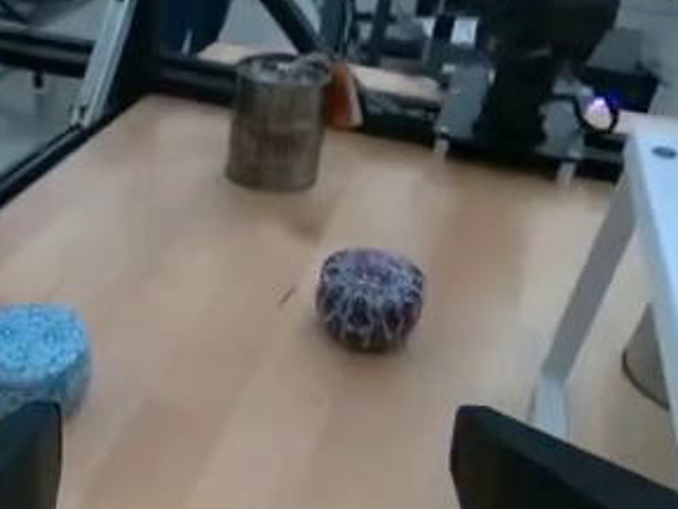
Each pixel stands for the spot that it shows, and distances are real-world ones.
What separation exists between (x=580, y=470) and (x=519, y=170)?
64.2 cm

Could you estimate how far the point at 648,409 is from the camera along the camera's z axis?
45.5 cm

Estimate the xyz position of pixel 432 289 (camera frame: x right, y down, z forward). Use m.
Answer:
(0.059, 0.024, 0.526)

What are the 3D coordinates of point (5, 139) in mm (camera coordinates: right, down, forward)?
(-1131, -398, 2467)

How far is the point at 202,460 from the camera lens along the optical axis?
0.36 metres

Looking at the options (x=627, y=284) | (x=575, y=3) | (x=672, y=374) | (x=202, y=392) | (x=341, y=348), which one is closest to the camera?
(x=672, y=374)

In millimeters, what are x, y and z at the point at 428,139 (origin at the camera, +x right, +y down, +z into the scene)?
(76, -103, 728)

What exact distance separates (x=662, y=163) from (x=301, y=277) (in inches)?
9.21

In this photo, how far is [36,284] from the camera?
1.518 feet

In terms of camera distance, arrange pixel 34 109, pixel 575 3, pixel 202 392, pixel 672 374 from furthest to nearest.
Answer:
pixel 34 109 > pixel 575 3 > pixel 202 392 > pixel 672 374

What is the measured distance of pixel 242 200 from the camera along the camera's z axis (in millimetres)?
596

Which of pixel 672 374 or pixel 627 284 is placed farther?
pixel 627 284

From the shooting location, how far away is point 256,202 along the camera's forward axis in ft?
1.95

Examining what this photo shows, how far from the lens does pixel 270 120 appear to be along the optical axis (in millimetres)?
581

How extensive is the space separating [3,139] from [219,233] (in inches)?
87.33

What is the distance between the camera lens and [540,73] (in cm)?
69.5

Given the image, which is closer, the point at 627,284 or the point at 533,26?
the point at 627,284

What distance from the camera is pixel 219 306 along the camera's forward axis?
473mm

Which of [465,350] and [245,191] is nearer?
[465,350]

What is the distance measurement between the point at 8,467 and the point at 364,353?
0.38 meters

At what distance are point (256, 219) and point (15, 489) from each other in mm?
498

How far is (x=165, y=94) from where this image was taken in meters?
0.76

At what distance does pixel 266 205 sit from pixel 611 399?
10.89 inches
